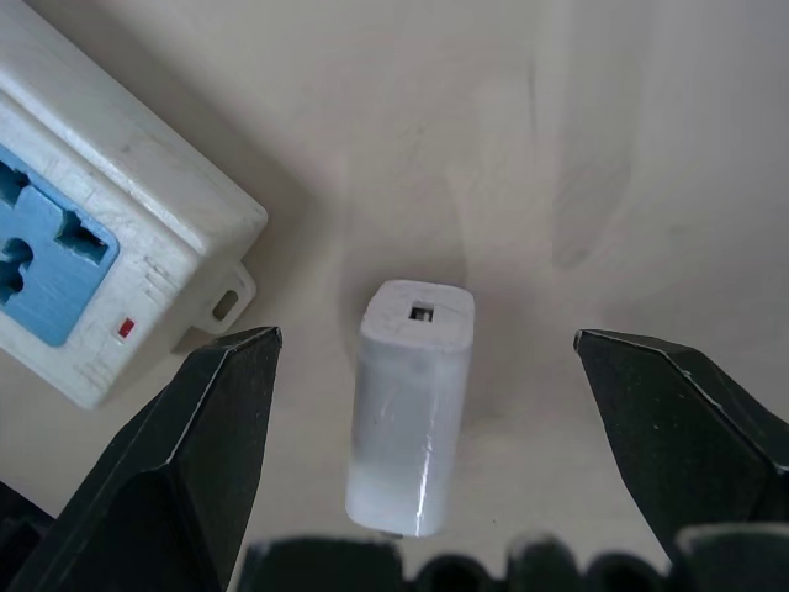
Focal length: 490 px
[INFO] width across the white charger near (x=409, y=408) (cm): 2.1
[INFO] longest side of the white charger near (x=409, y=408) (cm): 5.3
